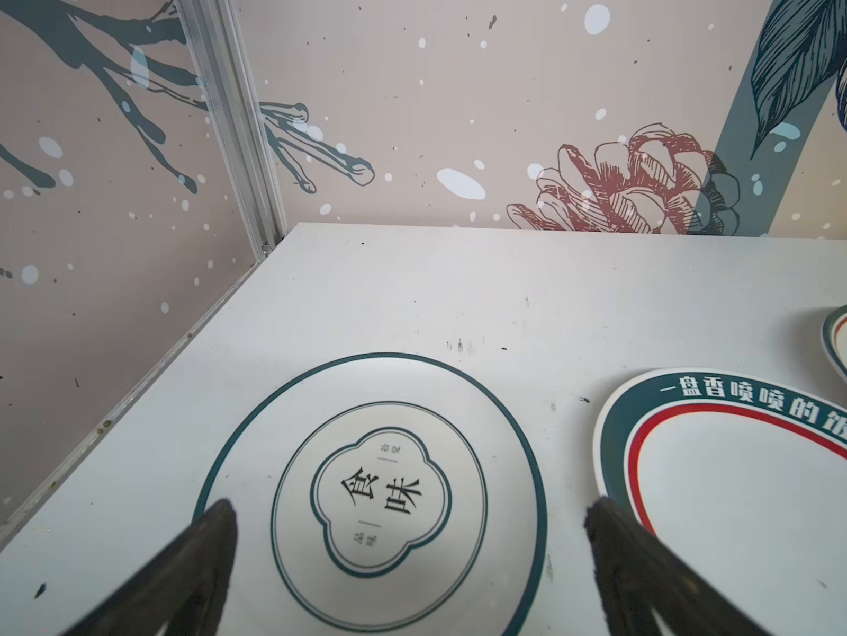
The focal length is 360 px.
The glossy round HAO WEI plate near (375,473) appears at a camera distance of 20.9 centimeters.
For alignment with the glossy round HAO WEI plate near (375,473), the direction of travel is left.
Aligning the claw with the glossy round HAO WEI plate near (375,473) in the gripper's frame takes 1.8 centimeters left and 8.6 centimeters down.
